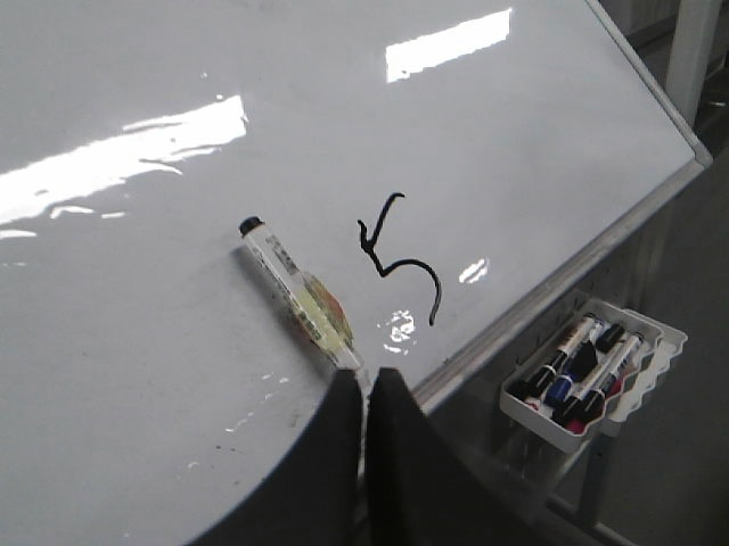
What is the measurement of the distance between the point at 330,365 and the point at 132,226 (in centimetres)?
13.3

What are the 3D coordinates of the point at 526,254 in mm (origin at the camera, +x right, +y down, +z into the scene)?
(127, 3, 443)

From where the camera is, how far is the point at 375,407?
3.73 inches

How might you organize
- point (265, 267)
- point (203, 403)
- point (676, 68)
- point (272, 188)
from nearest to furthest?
point (203, 403) < point (265, 267) < point (272, 188) < point (676, 68)

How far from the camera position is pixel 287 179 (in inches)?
13.97

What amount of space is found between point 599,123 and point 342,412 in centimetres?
54.4

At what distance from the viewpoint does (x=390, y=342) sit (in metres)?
0.348

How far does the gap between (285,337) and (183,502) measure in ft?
0.311

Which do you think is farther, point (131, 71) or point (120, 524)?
point (131, 71)

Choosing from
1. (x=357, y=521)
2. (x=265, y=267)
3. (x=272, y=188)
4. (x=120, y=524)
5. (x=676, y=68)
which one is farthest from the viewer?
(x=676, y=68)

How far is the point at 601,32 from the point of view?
61.9 centimetres

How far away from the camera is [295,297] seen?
0.312 metres

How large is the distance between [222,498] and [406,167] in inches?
9.60

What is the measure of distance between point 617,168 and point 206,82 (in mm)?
397

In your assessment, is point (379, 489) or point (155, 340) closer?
point (379, 489)

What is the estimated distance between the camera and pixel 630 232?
1.711 feet

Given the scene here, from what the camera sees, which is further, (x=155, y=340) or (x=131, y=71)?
(x=131, y=71)

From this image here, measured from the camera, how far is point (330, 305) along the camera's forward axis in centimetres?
33.0

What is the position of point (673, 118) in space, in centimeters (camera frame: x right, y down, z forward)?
(34.8, -14.9, 64.1)

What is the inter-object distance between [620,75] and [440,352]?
16.34 inches

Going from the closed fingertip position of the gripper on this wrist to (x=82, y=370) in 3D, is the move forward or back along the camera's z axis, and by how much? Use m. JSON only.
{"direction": "forward", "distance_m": 0.149}

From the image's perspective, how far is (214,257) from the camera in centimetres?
31.5

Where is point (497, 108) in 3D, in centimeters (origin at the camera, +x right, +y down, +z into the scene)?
(11.3, -12.1, 48.2)

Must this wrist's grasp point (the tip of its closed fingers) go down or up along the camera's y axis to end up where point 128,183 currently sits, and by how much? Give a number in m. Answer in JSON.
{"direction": "up", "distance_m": 0.069}

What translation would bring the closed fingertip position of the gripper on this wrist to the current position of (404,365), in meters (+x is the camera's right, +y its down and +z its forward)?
(0.025, 0.038, 0.231)

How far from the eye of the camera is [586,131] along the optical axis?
54.3 cm

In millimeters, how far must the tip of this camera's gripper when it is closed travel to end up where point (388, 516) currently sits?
48
